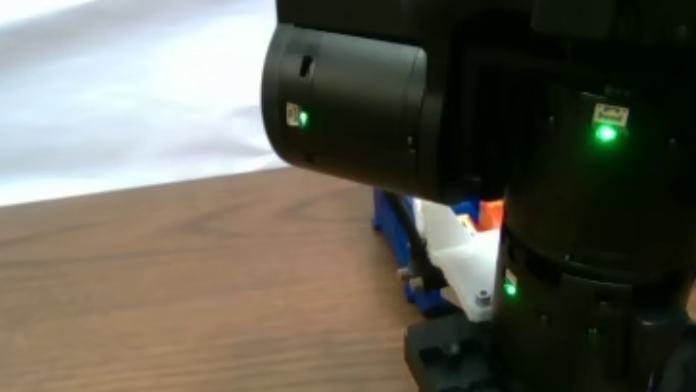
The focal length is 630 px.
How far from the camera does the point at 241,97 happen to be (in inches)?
23.00

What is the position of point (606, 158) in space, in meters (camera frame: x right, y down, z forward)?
(0.059, -0.008, 0.143)

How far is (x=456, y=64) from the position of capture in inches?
6.22

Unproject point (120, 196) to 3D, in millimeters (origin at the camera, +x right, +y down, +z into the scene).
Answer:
(-217, 2, 593)

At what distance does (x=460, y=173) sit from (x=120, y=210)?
46.5 centimetres

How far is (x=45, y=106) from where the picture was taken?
55.9cm

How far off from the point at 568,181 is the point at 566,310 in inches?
1.47

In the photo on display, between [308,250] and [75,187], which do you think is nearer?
[308,250]

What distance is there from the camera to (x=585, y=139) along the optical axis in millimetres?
144

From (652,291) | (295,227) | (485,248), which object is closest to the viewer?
(652,291)

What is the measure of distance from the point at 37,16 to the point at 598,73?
1.689 ft

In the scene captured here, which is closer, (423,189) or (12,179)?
(423,189)

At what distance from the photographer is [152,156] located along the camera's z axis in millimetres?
593

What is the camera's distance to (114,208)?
1.876ft

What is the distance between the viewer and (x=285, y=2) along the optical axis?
18.1 centimetres

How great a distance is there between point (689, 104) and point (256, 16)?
467mm

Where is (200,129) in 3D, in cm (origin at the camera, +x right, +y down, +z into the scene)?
(-13.8, -6.1, 59.0)

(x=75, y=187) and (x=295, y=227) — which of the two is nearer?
(x=295, y=227)

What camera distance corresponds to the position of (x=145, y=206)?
568mm

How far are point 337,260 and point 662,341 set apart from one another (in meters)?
0.317

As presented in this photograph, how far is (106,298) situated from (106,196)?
0.178m

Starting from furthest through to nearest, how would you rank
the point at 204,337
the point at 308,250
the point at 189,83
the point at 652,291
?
the point at 189,83 > the point at 308,250 > the point at 204,337 > the point at 652,291

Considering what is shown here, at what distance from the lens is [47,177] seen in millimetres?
587
